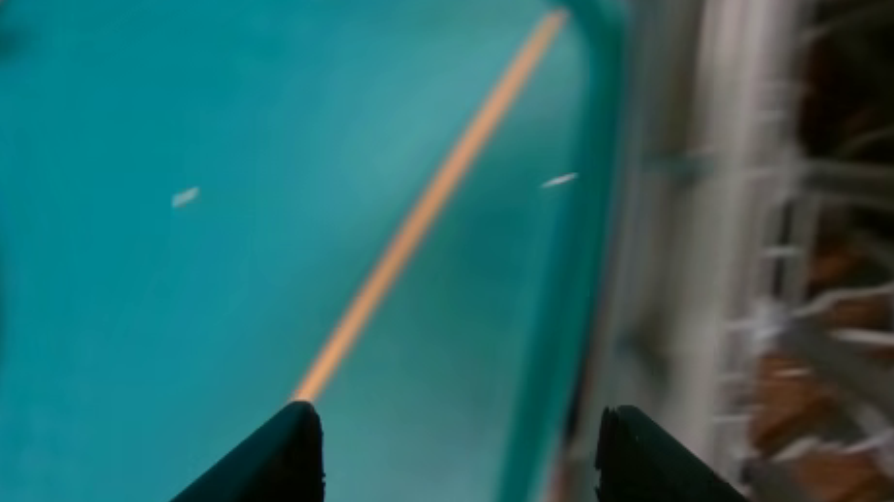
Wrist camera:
Q: distance left right from fingers to the teal tray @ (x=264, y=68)?
[a] right 7.1 cm
[b] left 7.1 cm
A: b
Q: Am I supposed to move up or down in my camera frame to point at the teal tray?
[a] up
[b] down
A: a
Q: How far must I push the gripper forward so the fingertips line up with the teal tray?
[a] 15.3 cm
[b] 25.0 cm
A: a
